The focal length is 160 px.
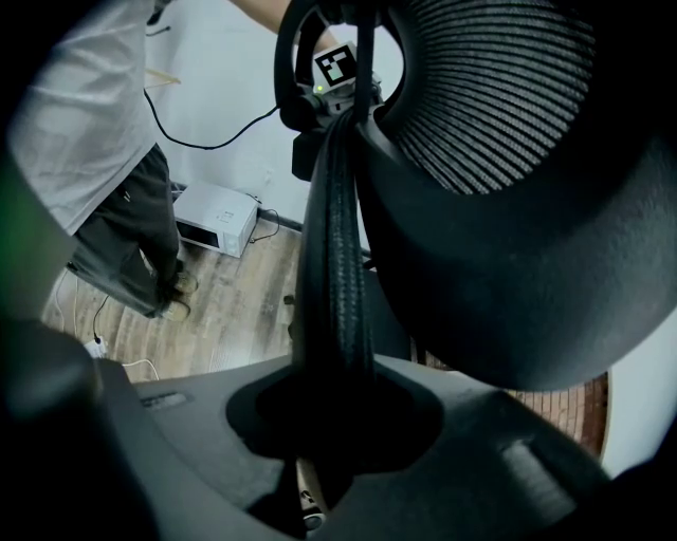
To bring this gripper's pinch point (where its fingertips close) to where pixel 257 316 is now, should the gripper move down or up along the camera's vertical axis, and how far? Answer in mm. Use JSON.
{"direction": "down", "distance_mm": 239}

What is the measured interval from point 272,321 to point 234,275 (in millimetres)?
394

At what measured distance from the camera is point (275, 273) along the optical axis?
1085mm

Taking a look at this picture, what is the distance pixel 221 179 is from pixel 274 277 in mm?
767

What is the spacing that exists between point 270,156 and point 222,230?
498 mm

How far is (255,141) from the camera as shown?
671mm

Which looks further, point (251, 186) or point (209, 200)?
point (251, 186)

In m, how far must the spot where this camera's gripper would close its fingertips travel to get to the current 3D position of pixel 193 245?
1.26

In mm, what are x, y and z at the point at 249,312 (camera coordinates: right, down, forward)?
(-564, 264, 899)

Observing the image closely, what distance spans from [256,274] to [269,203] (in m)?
0.52

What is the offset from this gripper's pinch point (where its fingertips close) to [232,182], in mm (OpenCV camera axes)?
(-703, -631, 755)

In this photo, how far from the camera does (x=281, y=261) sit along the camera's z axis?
114.3 centimetres

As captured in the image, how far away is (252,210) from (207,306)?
644 mm

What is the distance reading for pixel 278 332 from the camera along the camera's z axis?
0.94 m

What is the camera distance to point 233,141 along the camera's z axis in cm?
64.5

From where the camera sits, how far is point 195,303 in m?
0.75

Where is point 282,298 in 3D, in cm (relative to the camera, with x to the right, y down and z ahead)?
(-38.6, 19.5, 104.2)

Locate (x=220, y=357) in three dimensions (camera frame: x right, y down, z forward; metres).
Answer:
(-0.675, 0.498, 0.715)

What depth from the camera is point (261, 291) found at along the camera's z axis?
99.0 cm

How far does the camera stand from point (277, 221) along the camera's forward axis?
3.993 ft

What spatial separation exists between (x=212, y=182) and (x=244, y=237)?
48.1 centimetres

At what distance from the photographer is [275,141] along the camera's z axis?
2.261 feet
